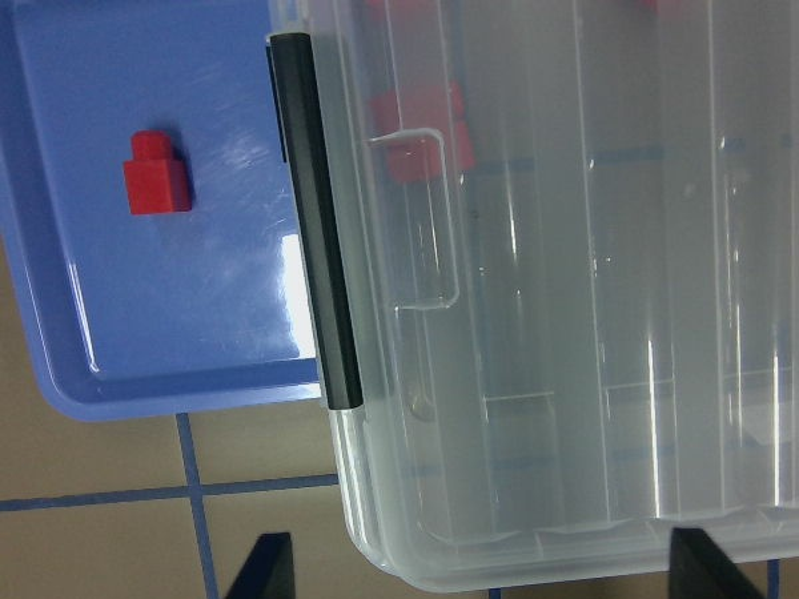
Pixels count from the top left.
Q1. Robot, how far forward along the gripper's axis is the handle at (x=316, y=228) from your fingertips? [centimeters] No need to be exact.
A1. Approx. 14 centimeters

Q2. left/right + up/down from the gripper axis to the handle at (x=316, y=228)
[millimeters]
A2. Left by 66 millimeters and up by 86 millimeters

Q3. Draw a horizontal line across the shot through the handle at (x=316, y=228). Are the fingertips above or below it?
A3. Below

